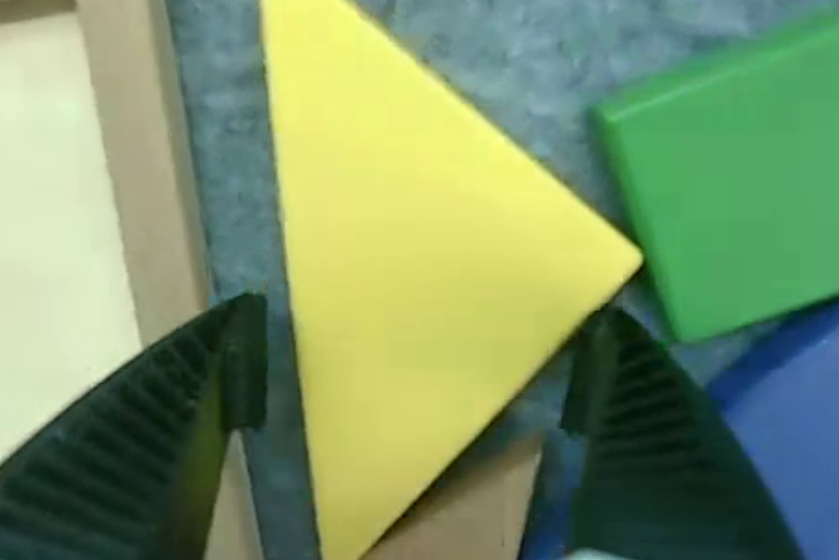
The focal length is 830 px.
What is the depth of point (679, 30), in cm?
11.3
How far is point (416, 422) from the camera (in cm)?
11.9
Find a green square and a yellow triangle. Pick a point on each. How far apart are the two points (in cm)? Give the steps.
Green square: pixel (760, 191), depth ~ 10.6 cm
Yellow triangle: pixel (418, 255), depth ~ 11.4 cm
Gap across the image ~ 4.4 cm
Depth gap = 11.4 - 10.6 = 0.8 cm
Straight-line distance = sqrt(gap across the image**2 + depth gap**2) = sqrt(4.4**2 + 0.8**2) = 4.5 cm
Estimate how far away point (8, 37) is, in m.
0.120
